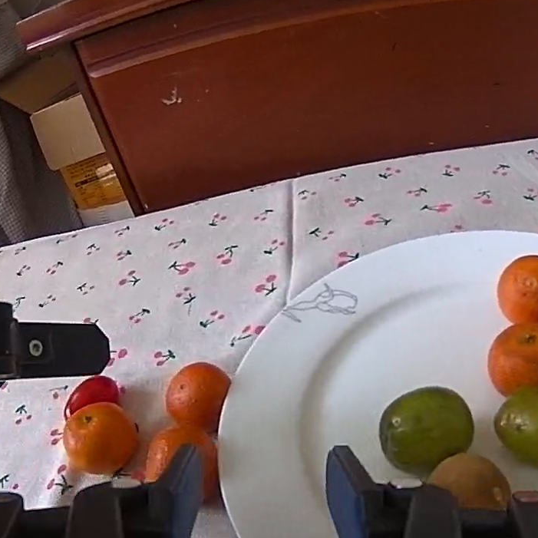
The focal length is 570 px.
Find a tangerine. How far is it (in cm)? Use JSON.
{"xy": [528, 353], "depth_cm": 18.6}
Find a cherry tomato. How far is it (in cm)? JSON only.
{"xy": [102, 391], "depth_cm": 25.6}
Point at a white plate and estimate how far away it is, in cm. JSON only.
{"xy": [404, 318], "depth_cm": 24.9}
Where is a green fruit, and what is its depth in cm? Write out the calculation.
Location: (426, 426)
Edges: (385, 455), (464, 402)
Apparent size = √((464 − 385)² + (455 − 402)²) = 95 px
True size ≈ 3.2 cm
Distance from the camera = focal length × true size ÷ apparent size = 570 × 3.2 ÷ 95 = 19.2 cm
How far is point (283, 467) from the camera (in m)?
0.20
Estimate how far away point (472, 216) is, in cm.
29.3
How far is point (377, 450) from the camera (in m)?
0.20
